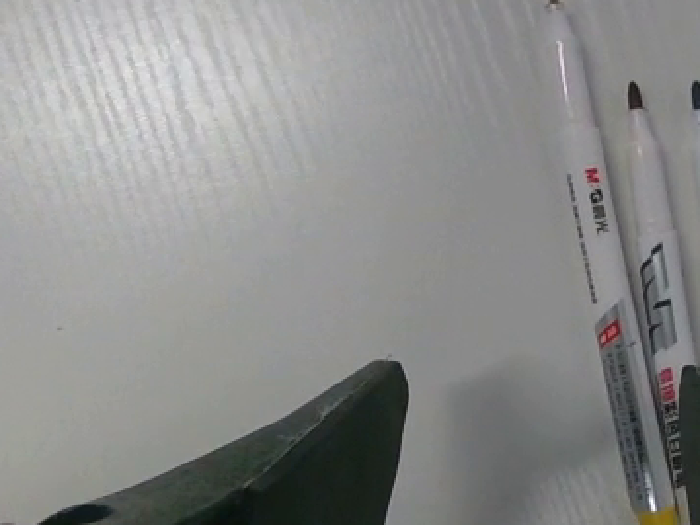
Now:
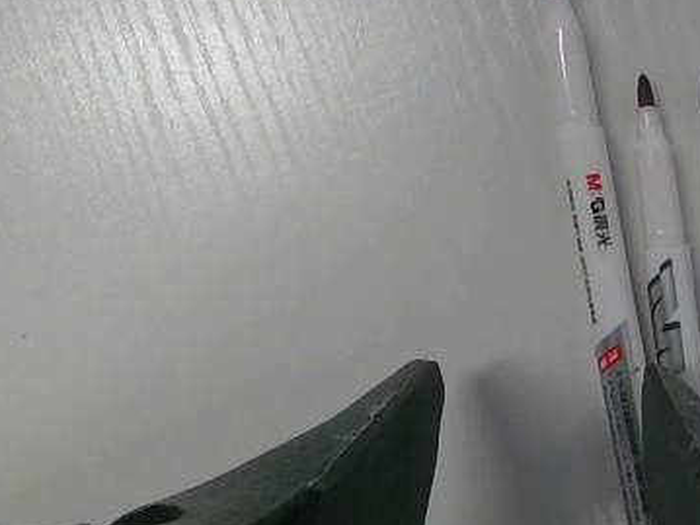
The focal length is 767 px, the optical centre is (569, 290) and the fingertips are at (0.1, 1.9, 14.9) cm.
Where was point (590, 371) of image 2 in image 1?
[590, 345]
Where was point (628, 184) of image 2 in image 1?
[621, 179]
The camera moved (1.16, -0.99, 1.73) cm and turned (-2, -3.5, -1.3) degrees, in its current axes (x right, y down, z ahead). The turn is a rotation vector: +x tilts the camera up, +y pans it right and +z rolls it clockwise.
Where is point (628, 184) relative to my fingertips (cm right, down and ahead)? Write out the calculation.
In image 1: (621, 179)
Lens distortion: small
Without the rotation = (621, 179) rotated by (2, 3.5, 1.3) degrees = (672, 152)
Shift in x = 672 - 628 = 44 px
Pixels from centre = 672 - 569 = 103 px
Depth = (focal length * move right - pixels from centre * move ahead) / shift = (767 * 1.16 - 103 * 1.73) / 44 = (889.72 - 178.19) / 44 = 711.53 / 44 = 16.2 cm
Right of the camera = (x - centre x) * depth / focal length = (628 - 569) * 16.2 / 767 = 1.2 cm
Down from the camera = (y - centre y) * depth / focal length = (184 - 290) * 16.2 / 767 = -2.2 cm
Offset = (right, down, depth) - fingertips = (1.2, -2.2, 16.2) - (0.1, 1.9, 14.9) = (1.1, -4.1, 1.3) cm
Is that point where the fingertips would close? no
